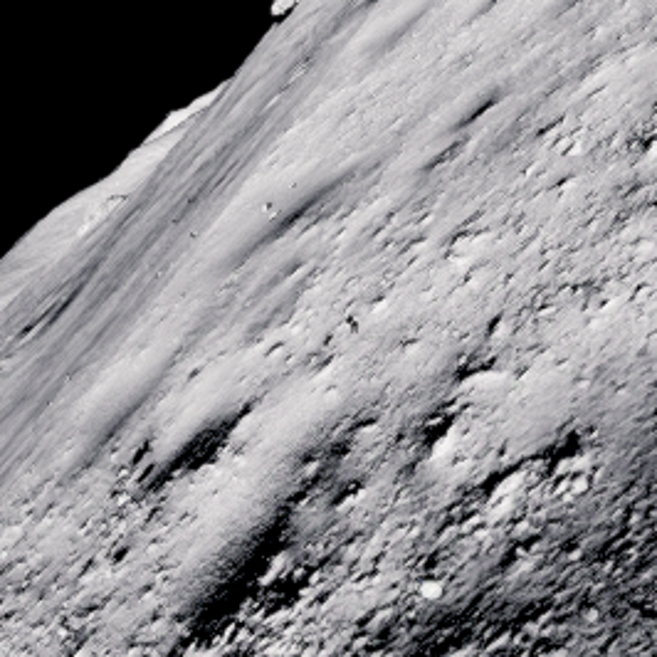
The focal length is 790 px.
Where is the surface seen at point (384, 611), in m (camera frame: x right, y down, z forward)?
(0.15, 0.78, 2.12)

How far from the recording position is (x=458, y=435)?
2.44 meters

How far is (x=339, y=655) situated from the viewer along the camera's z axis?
83.4 inches

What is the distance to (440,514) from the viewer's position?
7.35 feet

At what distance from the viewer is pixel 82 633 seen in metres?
3.17

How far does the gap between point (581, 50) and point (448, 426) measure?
2393mm

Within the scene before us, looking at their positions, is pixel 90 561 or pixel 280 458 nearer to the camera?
pixel 280 458

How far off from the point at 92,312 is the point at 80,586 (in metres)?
8.62

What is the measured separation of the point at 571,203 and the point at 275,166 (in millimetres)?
3744

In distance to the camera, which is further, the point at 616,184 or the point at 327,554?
the point at 616,184

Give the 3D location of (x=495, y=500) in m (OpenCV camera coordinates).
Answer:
(0.46, 0.47, 2.14)

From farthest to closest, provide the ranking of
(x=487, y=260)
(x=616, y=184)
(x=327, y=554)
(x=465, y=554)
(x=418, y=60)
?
(x=418, y=60) > (x=487, y=260) > (x=616, y=184) > (x=327, y=554) > (x=465, y=554)

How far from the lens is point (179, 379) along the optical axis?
4447 mm

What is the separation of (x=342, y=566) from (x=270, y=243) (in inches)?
116

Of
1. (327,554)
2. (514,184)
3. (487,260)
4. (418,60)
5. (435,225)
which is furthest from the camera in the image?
(418,60)

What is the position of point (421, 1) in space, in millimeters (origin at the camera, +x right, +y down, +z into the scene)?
(811, -2814, 7014)

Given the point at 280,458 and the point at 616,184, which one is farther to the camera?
the point at 280,458

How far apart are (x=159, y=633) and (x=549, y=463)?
1.57 metres

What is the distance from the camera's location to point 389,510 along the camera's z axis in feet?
7.91

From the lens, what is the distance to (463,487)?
2257mm

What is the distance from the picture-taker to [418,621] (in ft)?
6.61

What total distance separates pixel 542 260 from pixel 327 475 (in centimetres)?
108

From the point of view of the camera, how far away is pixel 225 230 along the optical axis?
5973mm
